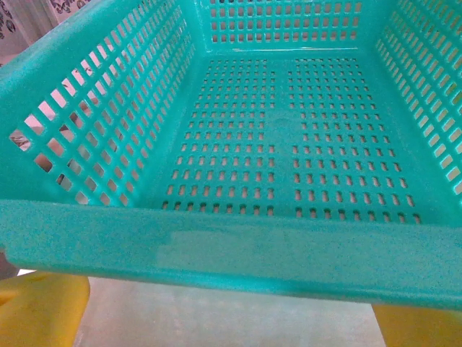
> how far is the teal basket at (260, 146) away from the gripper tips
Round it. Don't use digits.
six inches
